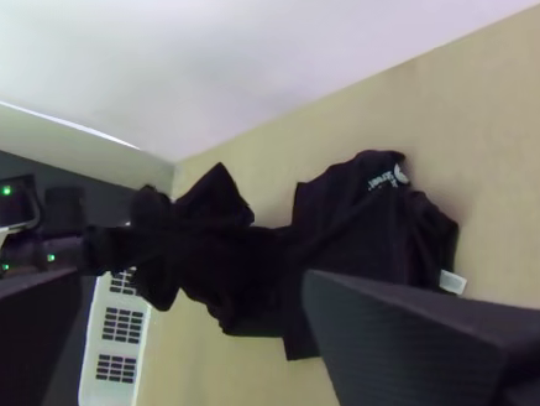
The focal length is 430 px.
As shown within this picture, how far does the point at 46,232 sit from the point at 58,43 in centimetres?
50.2

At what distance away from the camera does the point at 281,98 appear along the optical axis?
87.6 centimetres

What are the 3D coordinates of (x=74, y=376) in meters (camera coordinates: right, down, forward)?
(-0.743, 0.710, 1.460)

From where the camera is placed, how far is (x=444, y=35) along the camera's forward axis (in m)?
0.594

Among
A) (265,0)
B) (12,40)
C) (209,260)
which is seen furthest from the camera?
(12,40)

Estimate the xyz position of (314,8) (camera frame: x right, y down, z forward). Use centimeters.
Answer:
(7.5, -28.8, 58.9)

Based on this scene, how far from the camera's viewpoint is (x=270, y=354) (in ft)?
1.822

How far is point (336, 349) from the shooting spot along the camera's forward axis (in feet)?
0.320

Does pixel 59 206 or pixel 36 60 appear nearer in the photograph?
pixel 59 206

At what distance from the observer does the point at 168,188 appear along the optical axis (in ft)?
5.613

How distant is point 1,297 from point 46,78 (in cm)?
97.7

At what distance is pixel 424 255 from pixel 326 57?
0.439m

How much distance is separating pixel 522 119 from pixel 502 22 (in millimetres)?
116

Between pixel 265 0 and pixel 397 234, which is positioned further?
pixel 265 0

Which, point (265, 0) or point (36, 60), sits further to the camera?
point (36, 60)

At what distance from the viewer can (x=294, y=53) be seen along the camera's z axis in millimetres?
714

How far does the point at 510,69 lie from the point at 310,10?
0.332 metres

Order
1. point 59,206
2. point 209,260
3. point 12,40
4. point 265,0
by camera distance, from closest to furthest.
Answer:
point 59,206 → point 209,260 → point 265,0 → point 12,40

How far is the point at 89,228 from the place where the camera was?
0.419m

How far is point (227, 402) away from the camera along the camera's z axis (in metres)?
0.590

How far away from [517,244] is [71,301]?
1.207 feet

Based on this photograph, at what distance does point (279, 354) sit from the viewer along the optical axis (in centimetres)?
54.2

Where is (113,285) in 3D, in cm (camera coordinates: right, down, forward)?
(-45.3, 24.8, 117.2)
